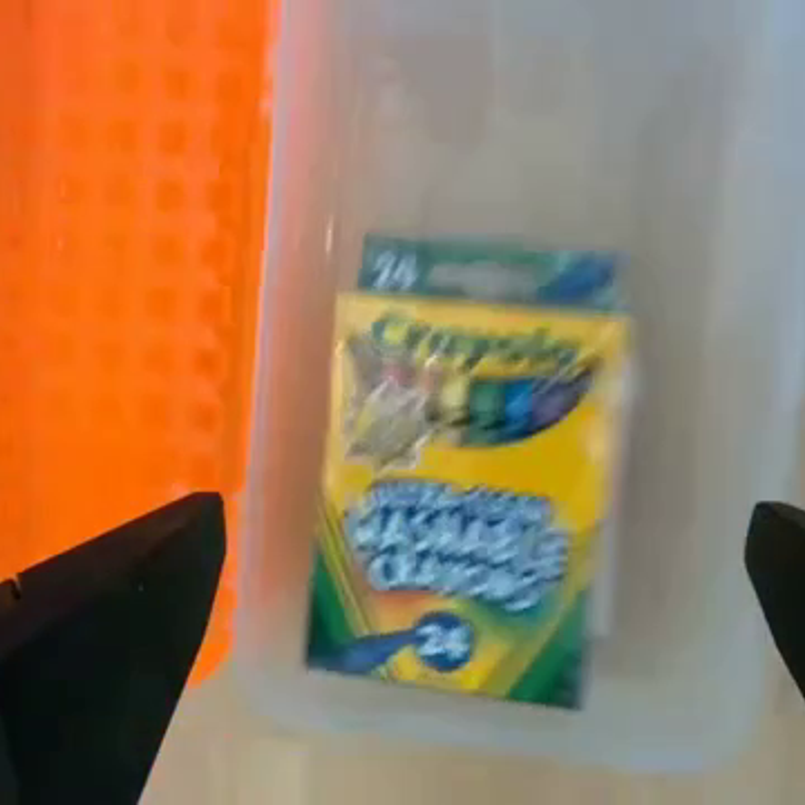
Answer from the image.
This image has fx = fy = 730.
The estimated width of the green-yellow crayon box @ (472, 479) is 2.7 inches.
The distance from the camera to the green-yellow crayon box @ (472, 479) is 6.9 inches.
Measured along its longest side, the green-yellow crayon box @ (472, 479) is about 4.8 inches.
